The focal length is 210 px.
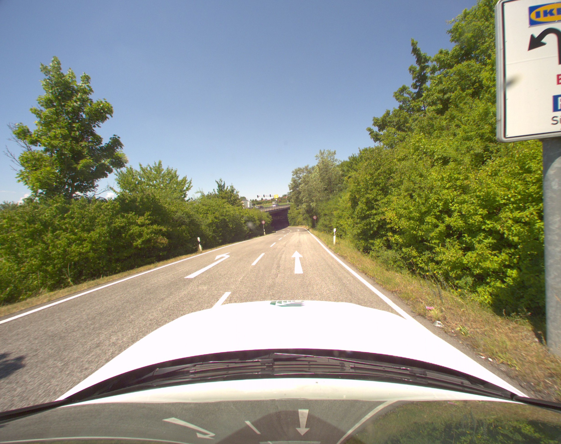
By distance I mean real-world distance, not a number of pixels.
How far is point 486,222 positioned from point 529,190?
2.78 feet

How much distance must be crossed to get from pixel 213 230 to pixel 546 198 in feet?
58.9

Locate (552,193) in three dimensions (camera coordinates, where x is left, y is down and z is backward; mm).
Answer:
(-4344, -440, -3404)

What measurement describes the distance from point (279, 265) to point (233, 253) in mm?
4309

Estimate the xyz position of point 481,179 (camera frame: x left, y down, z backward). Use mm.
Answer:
(-4548, -945, -4849)

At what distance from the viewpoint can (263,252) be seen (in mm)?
11323

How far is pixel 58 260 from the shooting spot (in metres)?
6.59

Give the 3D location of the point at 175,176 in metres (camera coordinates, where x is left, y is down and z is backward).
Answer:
(9.27, -3.69, -17.89)

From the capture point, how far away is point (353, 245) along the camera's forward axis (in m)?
13.0

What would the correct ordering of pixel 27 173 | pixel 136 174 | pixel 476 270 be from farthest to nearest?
1. pixel 136 174
2. pixel 27 173
3. pixel 476 270

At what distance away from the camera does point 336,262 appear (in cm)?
784

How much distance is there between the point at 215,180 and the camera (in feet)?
106

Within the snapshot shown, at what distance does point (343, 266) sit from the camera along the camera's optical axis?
7.01 metres

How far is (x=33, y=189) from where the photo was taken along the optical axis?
776 centimetres

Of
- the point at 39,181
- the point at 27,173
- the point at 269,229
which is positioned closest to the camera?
the point at 39,181

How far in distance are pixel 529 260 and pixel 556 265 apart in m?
0.54

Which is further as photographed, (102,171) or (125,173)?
(125,173)

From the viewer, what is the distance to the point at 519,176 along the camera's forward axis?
4.09 m

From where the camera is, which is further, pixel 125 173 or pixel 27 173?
pixel 125 173

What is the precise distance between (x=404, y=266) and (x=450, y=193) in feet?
8.61

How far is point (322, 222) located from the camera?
77.8ft

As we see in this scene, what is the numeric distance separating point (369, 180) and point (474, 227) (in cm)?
462

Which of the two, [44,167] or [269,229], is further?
[269,229]
